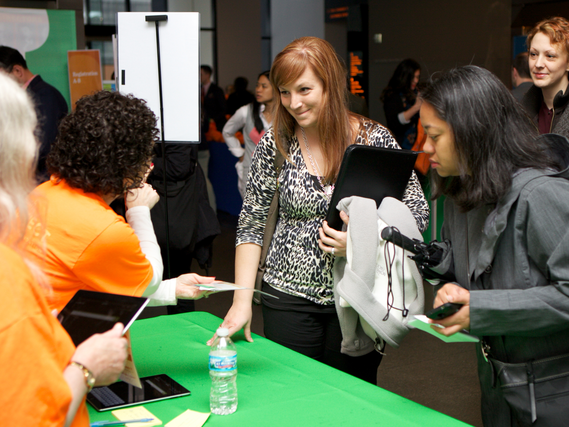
Compared with the black tablet case near (370, 176), is the black metal stand near (163, 141) closer to the camera? Write 1 for yes and 0 for no. 0
Which lies at a shorter distance from the camera: the plastic water bottle or the silver necklace? It looks like the plastic water bottle is nearer.
the camera and the spot at pixel (442, 126) more than 430 cm apart? Write 1 for yes and 0 for no. 0
In this picture, how far from the camera is the spot at pixel (380, 186)? 232 cm or so.
How far is the tablet computer near (135, 393) from where the picture was taken? Close to 205 cm.
Which is nearer to the camera, would you say: the spot at pixel (165, 41) or the spot at pixel (287, 181)? the spot at pixel (287, 181)
For the log: distance between the black tablet case near (370, 176) and the spot at pixel (442, 126)? Roughly 43 cm in a straight line.
